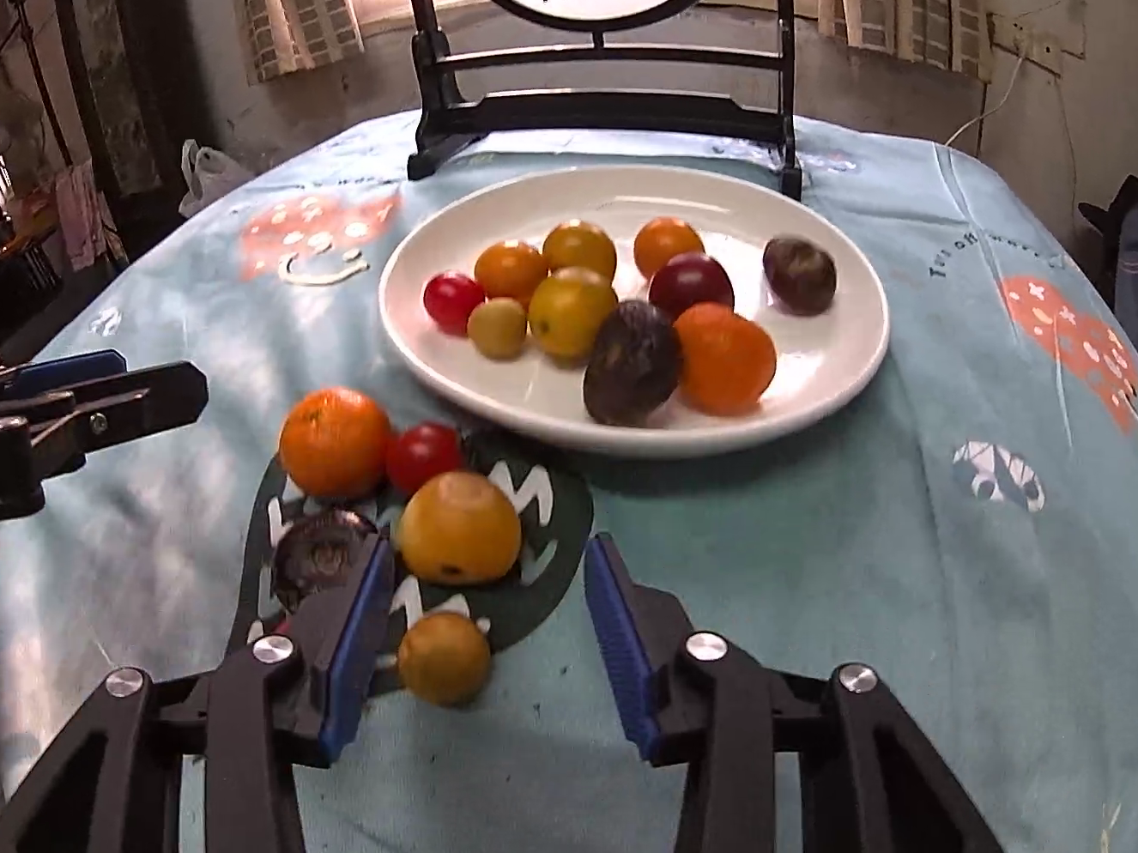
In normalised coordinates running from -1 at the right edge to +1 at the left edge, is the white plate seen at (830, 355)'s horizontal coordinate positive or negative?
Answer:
Negative.
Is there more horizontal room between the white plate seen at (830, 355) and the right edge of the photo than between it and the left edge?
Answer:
No.
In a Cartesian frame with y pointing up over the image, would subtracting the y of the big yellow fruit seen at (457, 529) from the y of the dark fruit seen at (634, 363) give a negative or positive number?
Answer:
Positive.
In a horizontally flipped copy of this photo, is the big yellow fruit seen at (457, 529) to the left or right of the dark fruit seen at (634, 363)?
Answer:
Right.
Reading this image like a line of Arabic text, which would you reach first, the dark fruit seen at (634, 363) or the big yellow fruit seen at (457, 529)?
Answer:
The dark fruit.
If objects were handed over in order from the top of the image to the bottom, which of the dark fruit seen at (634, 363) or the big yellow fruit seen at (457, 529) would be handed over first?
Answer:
The dark fruit.
